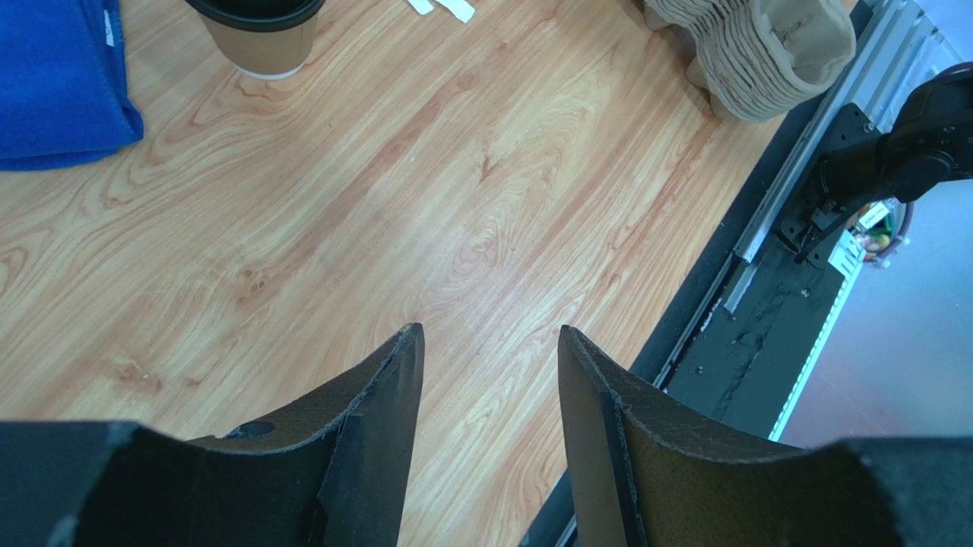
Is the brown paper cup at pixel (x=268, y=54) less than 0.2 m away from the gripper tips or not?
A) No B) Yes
A
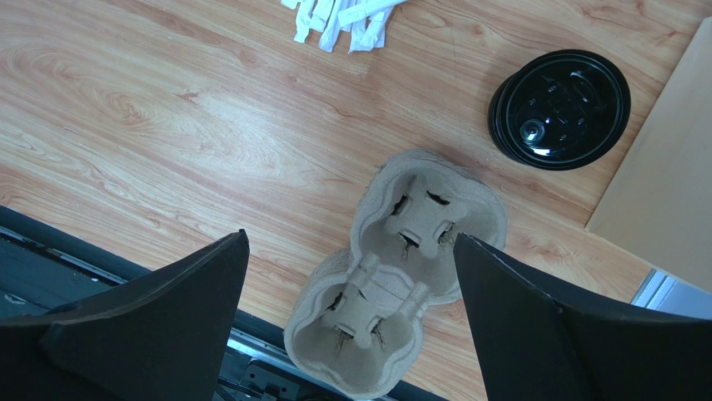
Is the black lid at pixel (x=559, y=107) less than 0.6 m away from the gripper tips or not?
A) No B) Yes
B
